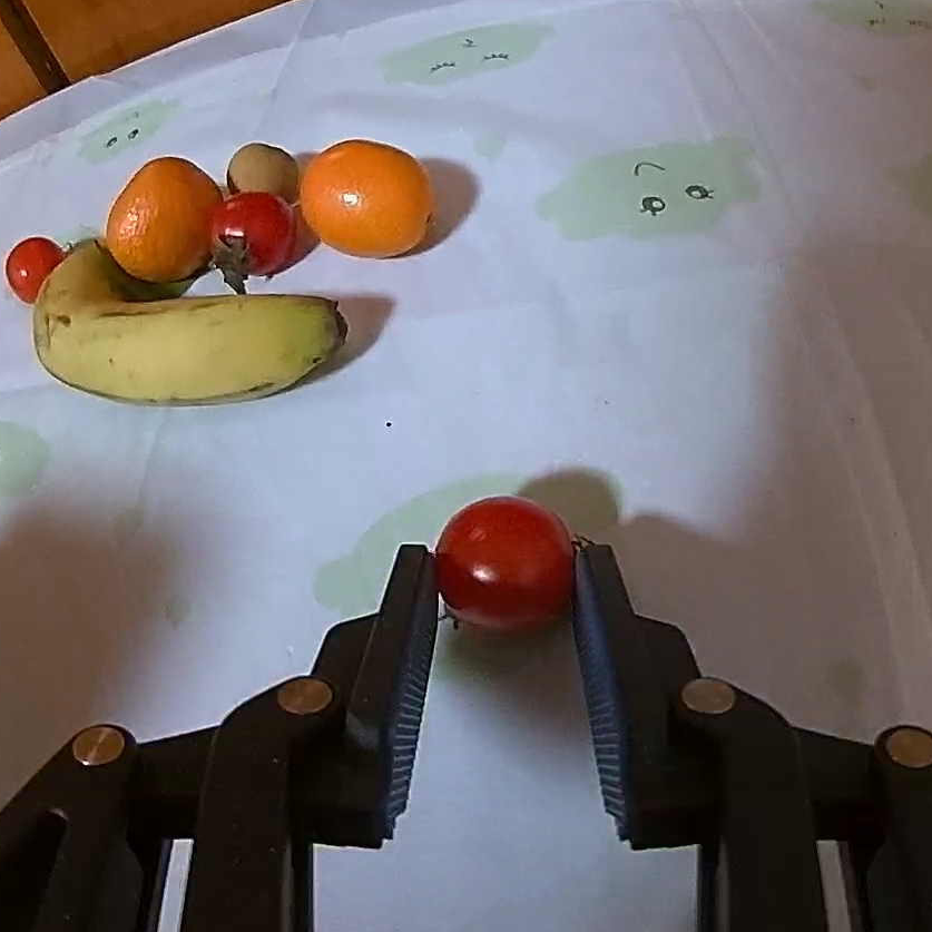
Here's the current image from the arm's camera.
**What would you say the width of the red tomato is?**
approximately 2.3 cm

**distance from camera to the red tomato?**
approximately 10.9 cm

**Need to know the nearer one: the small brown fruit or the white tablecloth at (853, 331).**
the white tablecloth

